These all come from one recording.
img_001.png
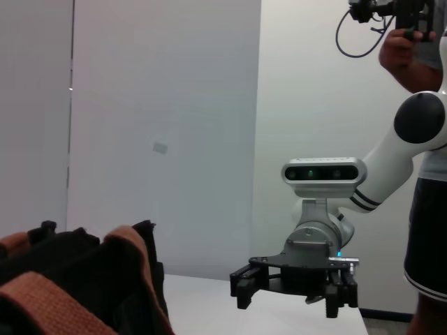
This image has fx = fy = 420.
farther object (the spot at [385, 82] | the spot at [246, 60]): The spot at [385, 82].
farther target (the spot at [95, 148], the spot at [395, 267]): The spot at [395, 267].
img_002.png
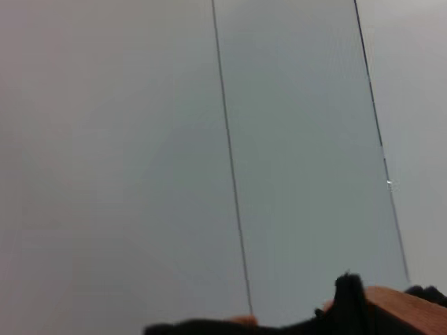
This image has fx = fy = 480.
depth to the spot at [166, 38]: 61.8cm.
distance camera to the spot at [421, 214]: 80.7cm.
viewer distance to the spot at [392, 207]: 83.8cm.
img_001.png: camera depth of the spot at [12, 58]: 66.4cm.
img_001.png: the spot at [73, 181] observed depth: 81.7cm.
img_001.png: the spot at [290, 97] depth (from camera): 181.0cm.
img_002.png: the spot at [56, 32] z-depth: 51.6cm.
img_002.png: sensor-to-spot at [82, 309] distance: 46.7cm.
